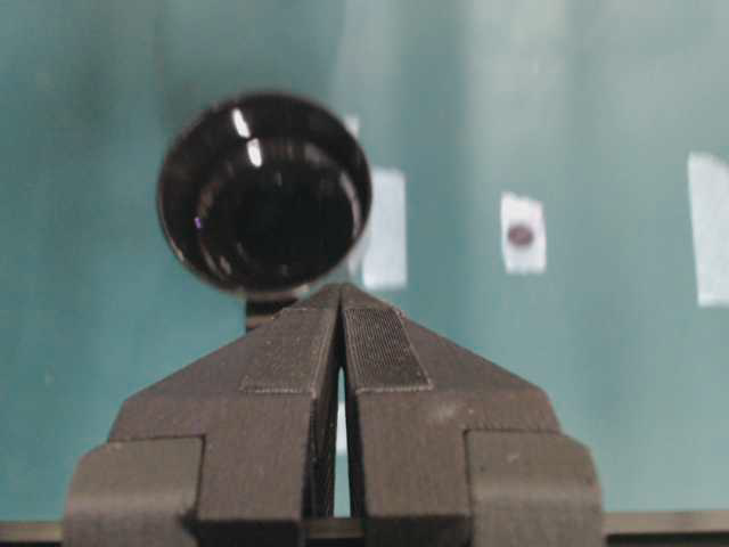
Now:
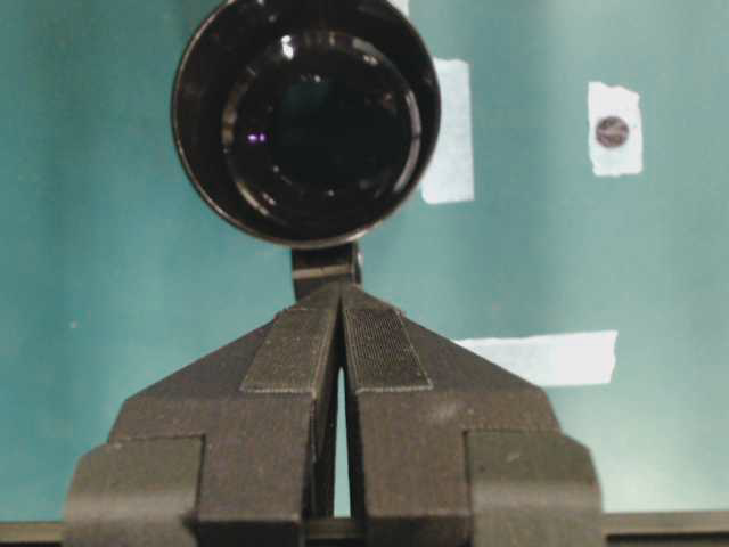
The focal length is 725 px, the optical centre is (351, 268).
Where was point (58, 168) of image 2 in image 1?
[48, 239]
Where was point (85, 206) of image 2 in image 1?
[68, 274]
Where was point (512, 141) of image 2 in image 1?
[438, 238]
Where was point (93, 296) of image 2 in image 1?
[66, 353]
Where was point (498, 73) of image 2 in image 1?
[428, 182]
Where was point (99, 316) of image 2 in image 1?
[69, 371]
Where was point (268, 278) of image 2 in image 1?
[224, 344]
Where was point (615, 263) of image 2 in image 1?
[523, 345]
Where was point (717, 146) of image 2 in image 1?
[606, 251]
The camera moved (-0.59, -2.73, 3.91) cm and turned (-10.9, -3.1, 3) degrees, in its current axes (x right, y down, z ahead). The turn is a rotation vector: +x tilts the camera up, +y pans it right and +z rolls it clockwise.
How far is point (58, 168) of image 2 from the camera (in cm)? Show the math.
Match in image 1: (48, 239)
Lens distortion: small
Without the rotation = (48, 239) rotated by (10.9, 3.1, -3) degrees = (82, 115)
Disparity in y = 115 − 168 = -53 px
Pixels from centre = 115 − 268 = -153 px
Depth = (focal length × move down − pixels from centre × move ahead) ÷ disparity = (725 × (-2.73) − (-153) × 3.91) ÷ (-53) = (-1979.25 − (-598.23)) ÷ (-53) = -1381.02 ÷ (-53) = 26.1 cm
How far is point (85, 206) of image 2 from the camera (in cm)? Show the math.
Match in image 1: (68, 274)
Lens distortion: small
Without the rotation = (68, 274) rotated by (10.9, 3.1, -3) degrees = (106, 150)
Disparity in y = 150 − 206 = -56 px
Pixels from centre = 150 − 268 = -118 px
Depth = (focal length × move down − pixels from centre × move ahead) ÷ disparity = (725 × (-2.73) − (-118) × 3.91) ÷ (-56) = (-1979.25 − (-461.38)) ÷ (-56) = -1517.87 ÷ (-56) = 27.1 cm
